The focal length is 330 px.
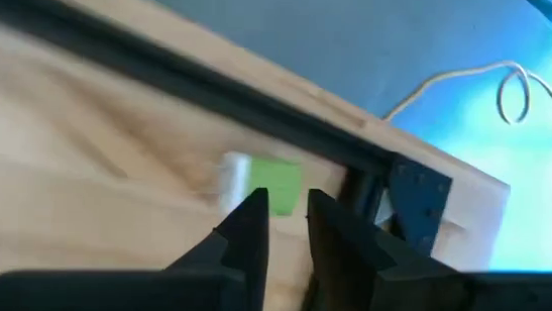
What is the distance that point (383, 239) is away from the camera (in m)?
0.072

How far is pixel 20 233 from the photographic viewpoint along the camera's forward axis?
155 millimetres

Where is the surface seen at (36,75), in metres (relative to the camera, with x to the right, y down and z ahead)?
(-0.118, -0.039, 0.152)

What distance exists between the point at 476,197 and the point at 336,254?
0.856 feet

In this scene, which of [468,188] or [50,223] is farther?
[468,188]

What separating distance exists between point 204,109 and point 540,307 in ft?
0.567

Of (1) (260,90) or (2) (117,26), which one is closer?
(2) (117,26)

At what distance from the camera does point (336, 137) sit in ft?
0.671

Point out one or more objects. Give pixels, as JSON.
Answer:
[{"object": "green USB block", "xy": [273, 185]}]

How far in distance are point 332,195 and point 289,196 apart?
0.035 meters

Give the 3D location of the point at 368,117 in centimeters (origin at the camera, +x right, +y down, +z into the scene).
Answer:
(6.5, -2.7, 23.3)

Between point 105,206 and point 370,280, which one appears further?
point 105,206

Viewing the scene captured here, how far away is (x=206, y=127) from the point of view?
0.191 metres

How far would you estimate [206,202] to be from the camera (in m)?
0.194

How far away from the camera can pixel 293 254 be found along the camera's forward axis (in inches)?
8.84

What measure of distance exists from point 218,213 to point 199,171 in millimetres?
29

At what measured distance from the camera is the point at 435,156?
263 mm

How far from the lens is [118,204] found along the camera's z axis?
0.174 metres
